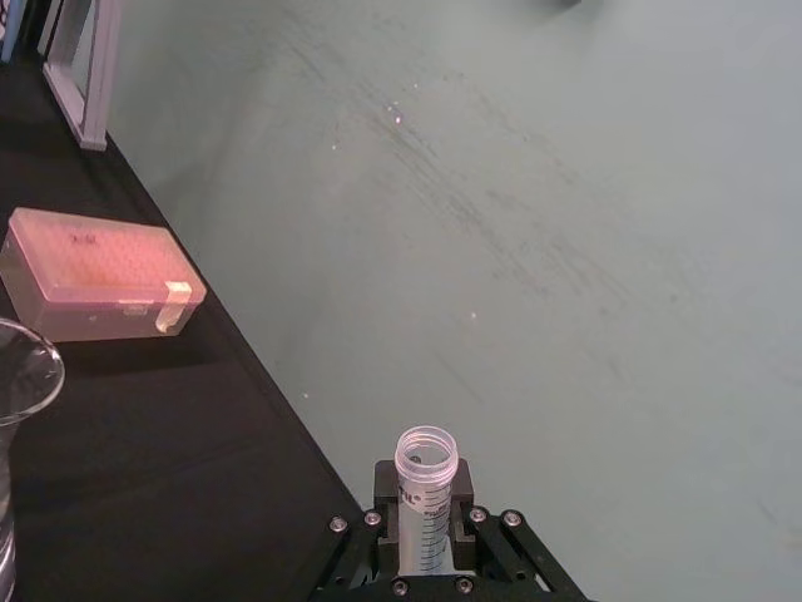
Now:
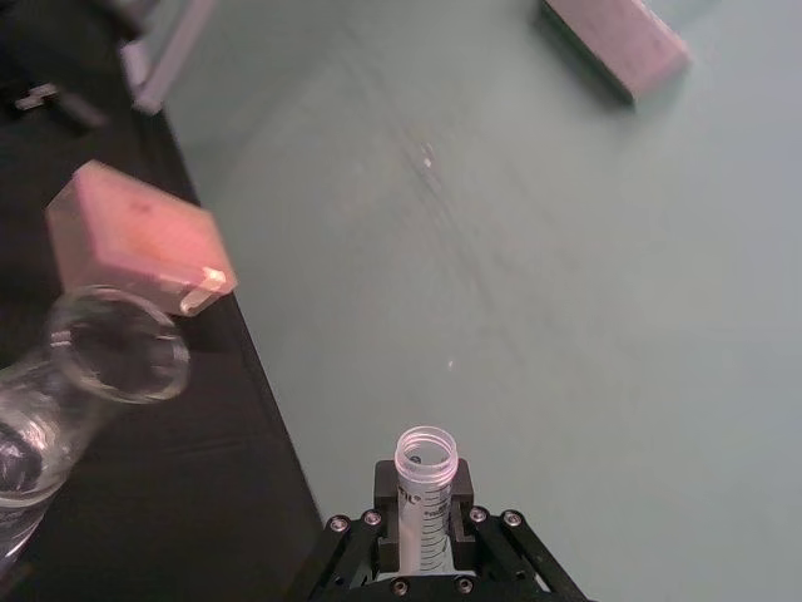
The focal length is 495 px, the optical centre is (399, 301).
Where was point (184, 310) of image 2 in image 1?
[163, 330]
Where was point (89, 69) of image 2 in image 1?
[25, 123]
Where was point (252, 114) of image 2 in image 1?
[221, 128]
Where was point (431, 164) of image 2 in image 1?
[401, 120]
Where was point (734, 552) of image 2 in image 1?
out of view
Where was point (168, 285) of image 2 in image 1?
[132, 308]
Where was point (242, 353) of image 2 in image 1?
[239, 357]
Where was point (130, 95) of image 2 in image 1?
[76, 140]
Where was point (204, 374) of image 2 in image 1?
[200, 387]
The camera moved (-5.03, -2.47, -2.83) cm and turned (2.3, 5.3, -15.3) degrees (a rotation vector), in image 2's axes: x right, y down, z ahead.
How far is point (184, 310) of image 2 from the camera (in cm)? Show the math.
In image 1: (163, 330)
Lens distortion: small
Corrected for the turn = (163, 330) rotated by (-2.3, -5.3, 15.3) degrees = (102, 279)
Disparity in x = 102 − 184 = -82 px
Pixels from centre = 102 − 399 = -297 px
Depth = (focal length × move right − pixels from centre × move ahead) / disparity = (495 × (-5.03) − (-297) × (-2.83)) / (-82) = (-2489.85 − 840.51) / (-82) = -3330.36 / (-82) = 40.6 cm
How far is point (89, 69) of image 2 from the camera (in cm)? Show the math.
In image 1: (25, 123)
Lens distortion: small
Corrected for the turn = (25, 123) rotated by (-2.3, -5.3, 15.3) degrees = (19, 30)
Disparity in x = 19 − 89 = -70 px
Pixels from centre = 19 − 399 = -380 px
Depth = (focal length × move right − pixels from centre × move ahead) / disparity = (495 × (-5.03) − (-380) × (-2.83)) / (-70) = (-2489.85 − 1075.4) / (-70) = -3565.25 / (-70) = 50.9 cm
